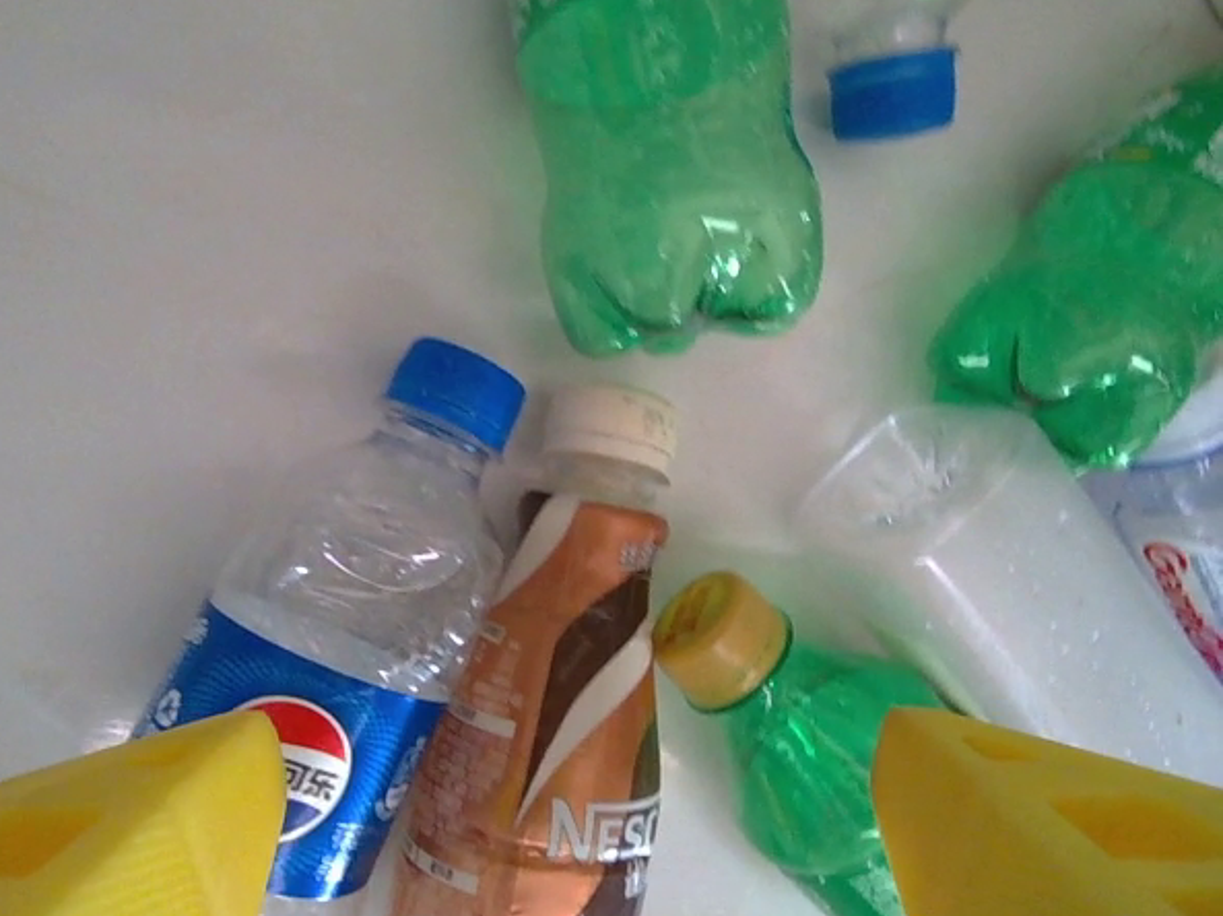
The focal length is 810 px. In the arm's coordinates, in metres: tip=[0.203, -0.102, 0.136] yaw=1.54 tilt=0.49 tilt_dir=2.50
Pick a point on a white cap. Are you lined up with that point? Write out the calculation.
White cap: at (615, 421)
Going straight down, the gripper lands at: (470, 605)
Error right in the image ≈ 0.037 m
Error up in the image ≈ 0.036 m
Image right, in the arm's axes = (cos(yaw), sin(yaw)) = (cos(1.54), sin(1.54)) = (0.031, 1.000)
Image up, in the arm's axes = (-sin(yaw), cos(yaw)) = (-1.000, 0.031)
Move = error right · image right + error up · image up = 0.037 · (0.031, 1.000) + 0.036 · (-1.000, 0.031) = (-0.035, 0.038) m
Goal = tip + move = (0.203, -0.102) + (-0.035, 0.038) = (0.168, -0.064) m
Distance to move = √((-0.035)² + 0.038²) = 0.052 m
Lined up (within 0.02 m)? 0.052 ≥ 0.02, so no
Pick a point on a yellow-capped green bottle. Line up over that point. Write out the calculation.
Yellow-capped green bottle: at (799, 708)
Going straight down, the gripper lands at: (470, 605)
Error right in the image ≈ 0.078 m
Error up in the image ≈ -0.032 m
Image right, in the arm's axes = (cos(yaw), sin(yaw)) = (cos(1.54), sin(1.54)) = (0.031, 1.000)
Image up, in the arm's axes = (-sin(yaw), cos(yaw)) = (-1.000, 0.031)
Move = error right · image right + error up · image up = 0.078 · (0.031, 1.000) + (-0.032) · (-1.000, 0.031) = (0.034, 0.077) m
Goal = tip + move = (0.203, -0.102) + (0.034, 0.077) = (0.237, -0.025) m
Distance to move = √(0.034² + 0.077²) = 0.084 m
Lined up before the move (within 0.02 m)? 0.084 ≥ 0.02, so no
